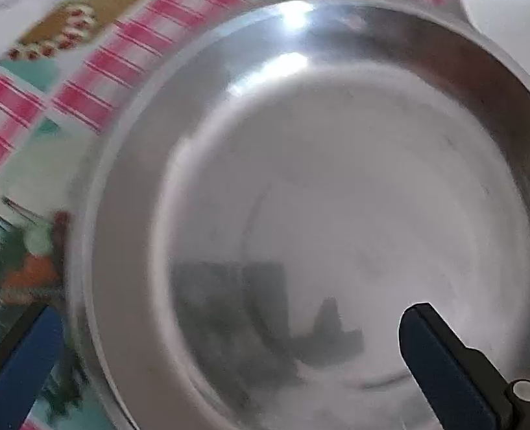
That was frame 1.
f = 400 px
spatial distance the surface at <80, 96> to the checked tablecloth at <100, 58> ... 2.5 cm
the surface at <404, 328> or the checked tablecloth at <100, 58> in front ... The surface at <404, 328>
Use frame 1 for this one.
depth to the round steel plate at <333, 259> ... 16.6 cm
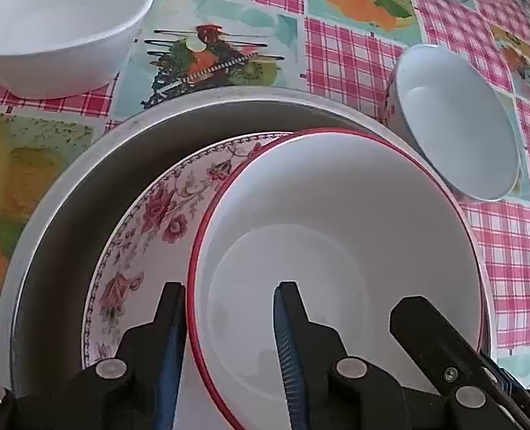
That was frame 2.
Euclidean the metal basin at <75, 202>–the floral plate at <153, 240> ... 3.5 cm
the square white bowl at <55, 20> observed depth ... 21.3 cm
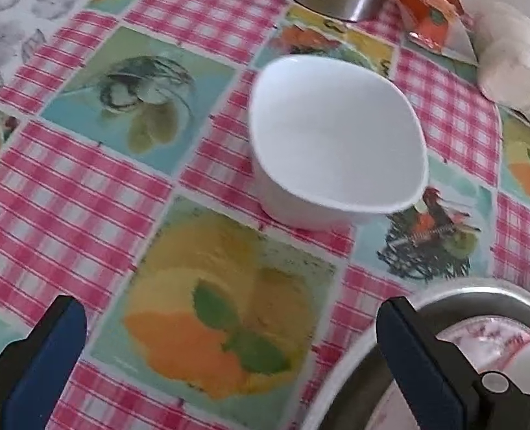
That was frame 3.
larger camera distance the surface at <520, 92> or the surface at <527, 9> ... The surface at <527, 9>
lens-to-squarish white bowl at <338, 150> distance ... 29.0 cm
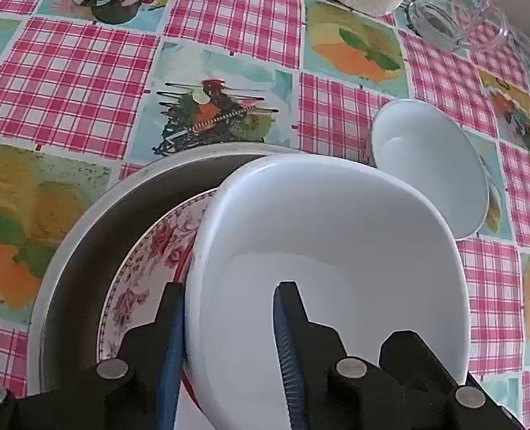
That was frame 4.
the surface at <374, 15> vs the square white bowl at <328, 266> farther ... The surface at <374, 15>
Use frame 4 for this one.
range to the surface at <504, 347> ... 29.8 cm
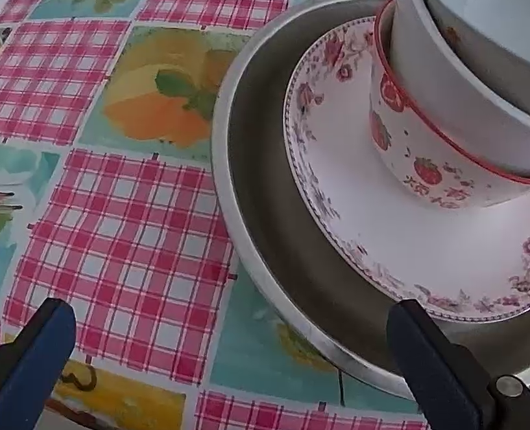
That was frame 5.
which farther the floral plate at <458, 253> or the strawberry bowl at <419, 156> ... The floral plate
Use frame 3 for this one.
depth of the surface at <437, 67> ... 36.6 cm
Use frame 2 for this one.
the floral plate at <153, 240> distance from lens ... 15.3 cm
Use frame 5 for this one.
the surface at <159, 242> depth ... 21.7 cm
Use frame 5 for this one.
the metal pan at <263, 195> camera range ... 16.2 cm
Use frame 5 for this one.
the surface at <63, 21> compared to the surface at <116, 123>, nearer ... The surface at <116, 123>
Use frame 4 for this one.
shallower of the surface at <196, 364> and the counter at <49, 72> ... The surface at <196, 364>
